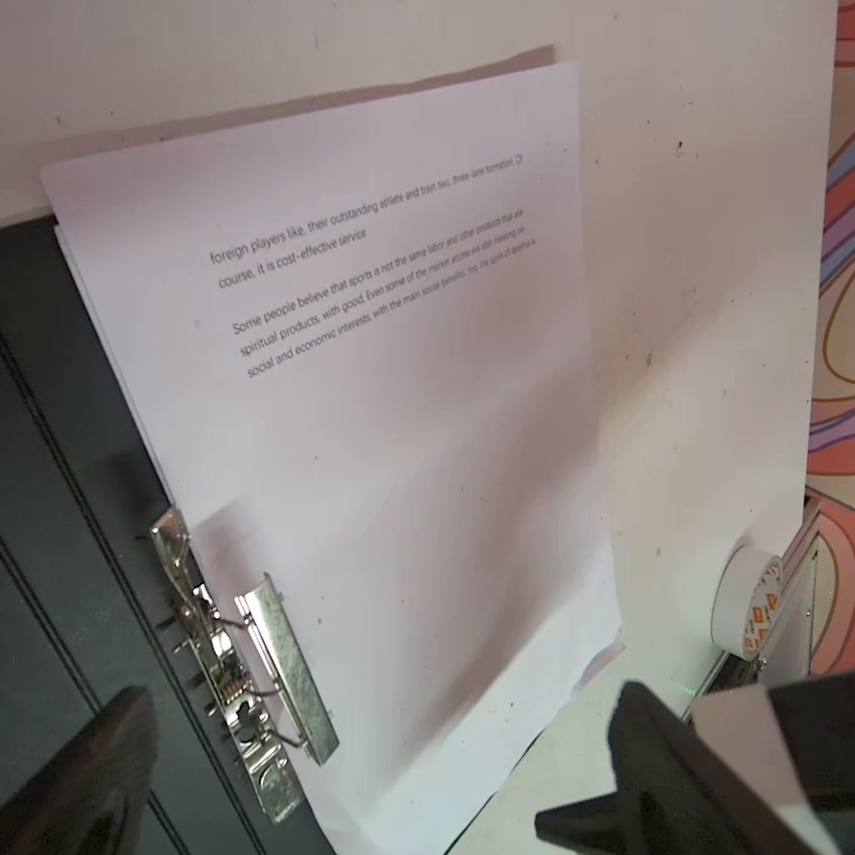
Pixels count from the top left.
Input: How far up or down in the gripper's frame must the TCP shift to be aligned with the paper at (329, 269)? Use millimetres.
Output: 47 millimetres up
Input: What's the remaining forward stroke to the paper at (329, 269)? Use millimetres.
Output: approximately 118 millimetres
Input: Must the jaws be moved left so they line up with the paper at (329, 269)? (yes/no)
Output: yes
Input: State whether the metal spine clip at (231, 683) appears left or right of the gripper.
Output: left
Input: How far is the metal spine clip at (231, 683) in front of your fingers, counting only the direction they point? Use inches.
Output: approximately 2 inches
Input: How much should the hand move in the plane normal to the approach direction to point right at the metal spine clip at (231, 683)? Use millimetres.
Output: 44 millimetres left / 63 millimetres down
